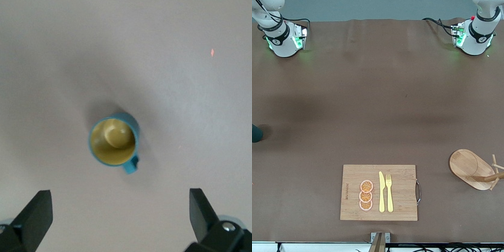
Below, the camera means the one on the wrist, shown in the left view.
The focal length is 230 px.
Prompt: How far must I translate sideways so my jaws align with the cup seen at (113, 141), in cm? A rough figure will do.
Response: Left: 3 cm.

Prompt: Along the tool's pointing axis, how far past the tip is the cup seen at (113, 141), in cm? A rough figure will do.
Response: Roughly 30 cm.

